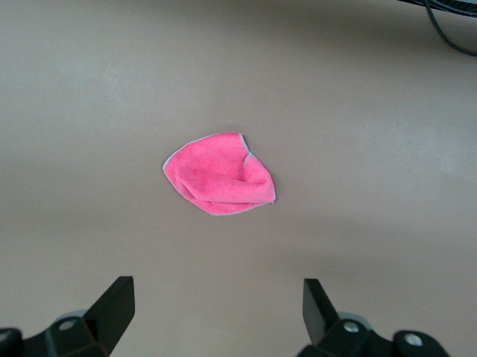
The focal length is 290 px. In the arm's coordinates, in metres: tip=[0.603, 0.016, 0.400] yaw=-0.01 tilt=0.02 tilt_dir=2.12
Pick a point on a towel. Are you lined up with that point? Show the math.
Towel: pixel (214, 171)
Spot straight below the gripper: (235, 190)
Gap right in the image: about -0.039 m
Gap up in the image: about 0.037 m
Image right, in the arm's axes = (cos(yaw), sin(yaw)) = (cos(-0.01), sin(-0.01)) = (1.000, -0.010)
Image up, in the arm's axes = (-sin(yaw), cos(yaw)) = (0.010, 1.000)
Move = gap right * image right + gap up * image up = -0.039 * (1.000, -0.010) + 0.037 * (0.010, 1.000) = (-0.039, 0.037) m
Goal = tip + move = (0.603, 0.016) + (-0.039, 0.037) = (0.564, 0.053) m
Distance to move = sqrt((-0.039)^2 + 0.037^2) = 0.054 m
Lined up (within 0.02 m)? 0.054 >= 0.02, so no
